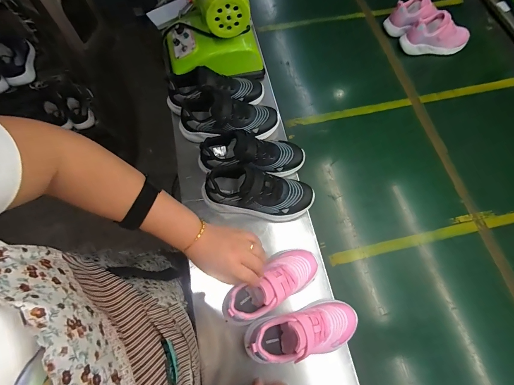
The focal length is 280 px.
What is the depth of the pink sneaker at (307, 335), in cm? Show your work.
Opposite edges: (246, 350), (357, 316)
Real size across the line of sight: about 19.9 cm
Size in the image = sqrt((357 - 246)^2 + (350 - 316)^2) = 116 px
Depth = focal length * real size / size in the image = 280 * 19.9 / 116 = 48.0 cm
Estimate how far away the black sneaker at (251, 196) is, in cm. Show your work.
Opposite edges: (203, 183), (312, 203)
Real size across the line of sight: about 22.4 cm
Size in the image = sqrt((312 - 203)^2 + (203 - 183)^2) = 111 px
Depth = focal length * real size / size in the image = 280 * 22.4 / 111 = 56.5 cm
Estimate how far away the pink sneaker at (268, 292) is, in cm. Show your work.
Opposite edges: (223, 316), (313, 254)
Real size across the line of sight: about 19.4 cm
Size in the image = sqrt((313 - 223)^2 + (316 - 254)^2) = 109 px
Depth = focal length * real size / size in the image = 280 * 19.4 / 109 = 49.8 cm
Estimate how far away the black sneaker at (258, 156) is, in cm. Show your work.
Opposite edges: (199, 150), (305, 155)
Real size across the line of sight: about 23.0 cm
Size in the image = sqrt((305 - 199)^2 + (155 - 150)^2) = 106 px
Depth = focal length * real size / size in the image = 280 * 23.0 / 106 = 60.8 cm
